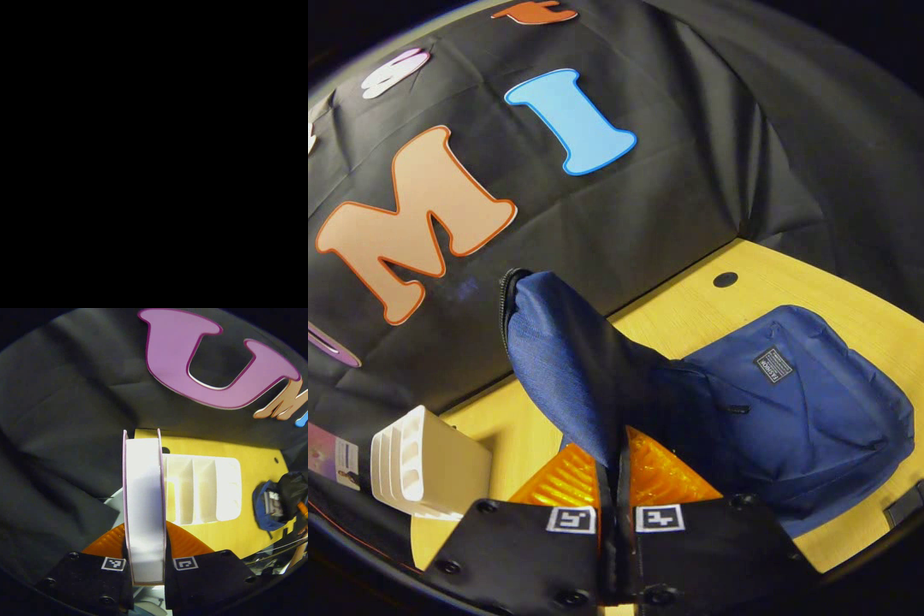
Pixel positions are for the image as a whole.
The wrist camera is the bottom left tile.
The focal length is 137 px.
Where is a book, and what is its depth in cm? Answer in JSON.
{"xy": [144, 505], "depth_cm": 11.2}
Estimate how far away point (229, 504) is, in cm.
37.7
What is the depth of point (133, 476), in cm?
12.0
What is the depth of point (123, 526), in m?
0.13
